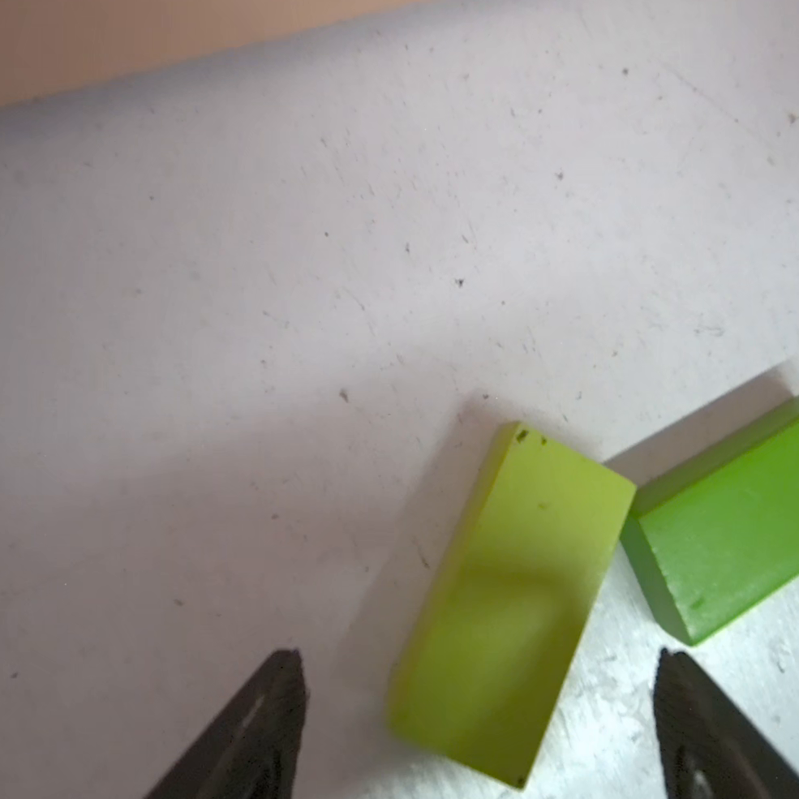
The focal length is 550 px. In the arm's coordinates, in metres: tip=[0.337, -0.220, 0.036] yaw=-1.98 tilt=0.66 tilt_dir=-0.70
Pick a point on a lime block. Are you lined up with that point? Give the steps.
Lime block: at (502, 597)
Going straight down, the gripper lands at: (465, 668)
Gap right in the image ≈ 0.007 m
Gap up in the image ≈ 0.012 m
Image right, in the arm's axes = (cos(yaw), sin(yaw)) = (cos(-1.98), sin(-1.98)) = (-0.398, -0.917)
Image up, in the arm's axes = (-sin(yaw), cos(yaw)) = (0.917, -0.398)
Move = gap right · image right + gap up · image up = 0.007 · (-0.398, -0.917) + 0.012 · (0.917, -0.398) = (0.008, -0.011) m
New position = tip + move = (0.337, -0.220) + (0.008, -0.011) = (0.345, -0.231) m
Length of the move = √(0.008² + (-0.011)²) = 0.014 m
Lined up (within 0.02 m)? 0.014 < 0.02, so yes
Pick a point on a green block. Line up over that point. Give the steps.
Green block: at (753, 512)
Going straight down, the gripper lands at: (465, 668)
Gap right in the image ≈ 0.063 m
Gap up in the image ≈ 0.026 m
Image right, in the arm's axes = (cos(yaw), sin(yaw)) = (cos(-1.98), sin(-1.98)) = (-0.398, -0.917)
Image up, in the arm's axes = (-sin(yaw), cos(yaw)) = (0.917, -0.398)
Move = gap right · image right + gap up · image up = 0.063 · (-0.398, -0.917) + 0.026 · (0.917, -0.398) = (-0.001, -0.068) m
New position = tip + move = (0.337, -0.220) + (-0.001, -0.068) = (0.336, -0.288) m
Length of the move = √((-0.001)² + (-0.068)²) = 0.068 m
Lined up already (within 0.02 m)? 0.068 ≥ 0.02, so no
